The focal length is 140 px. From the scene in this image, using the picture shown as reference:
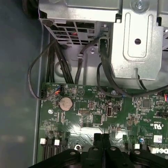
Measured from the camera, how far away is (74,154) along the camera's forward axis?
10.4cm

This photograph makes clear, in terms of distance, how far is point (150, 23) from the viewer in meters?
0.128

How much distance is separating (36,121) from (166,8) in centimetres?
21.5

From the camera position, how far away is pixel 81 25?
149 mm

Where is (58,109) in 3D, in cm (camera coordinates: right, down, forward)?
(-3.9, 3.9, 21.7)

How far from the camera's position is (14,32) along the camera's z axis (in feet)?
0.476

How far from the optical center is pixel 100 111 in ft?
0.695

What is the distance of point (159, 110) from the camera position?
205 mm

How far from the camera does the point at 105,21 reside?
133 millimetres

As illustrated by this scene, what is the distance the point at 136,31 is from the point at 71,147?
17.8 centimetres

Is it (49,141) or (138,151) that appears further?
(49,141)

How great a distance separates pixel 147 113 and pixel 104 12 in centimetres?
15.7

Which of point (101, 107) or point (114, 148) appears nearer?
point (114, 148)

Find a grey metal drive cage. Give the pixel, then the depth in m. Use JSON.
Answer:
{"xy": [136, 46], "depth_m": 0.129}

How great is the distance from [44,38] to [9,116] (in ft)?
0.403

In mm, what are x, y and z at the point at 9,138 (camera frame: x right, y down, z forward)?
(-77, 57, 149)

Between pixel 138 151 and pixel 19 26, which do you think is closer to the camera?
pixel 138 151

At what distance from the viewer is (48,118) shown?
217mm
